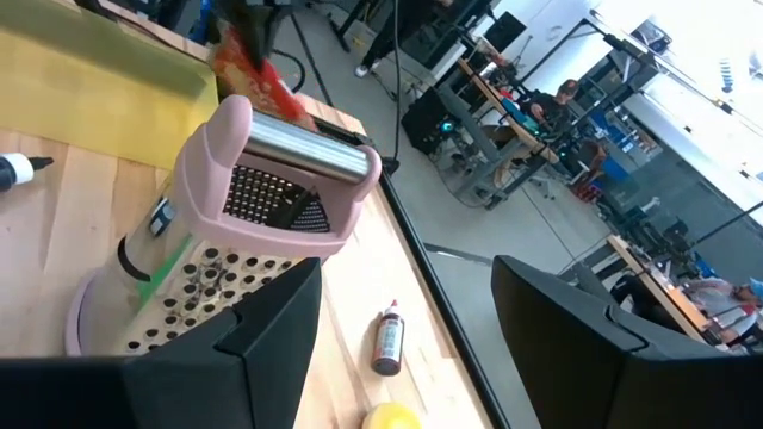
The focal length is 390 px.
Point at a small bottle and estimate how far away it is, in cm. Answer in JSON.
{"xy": [388, 350], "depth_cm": 48.6}
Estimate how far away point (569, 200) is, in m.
5.050
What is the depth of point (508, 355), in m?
2.479
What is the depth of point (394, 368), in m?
0.482
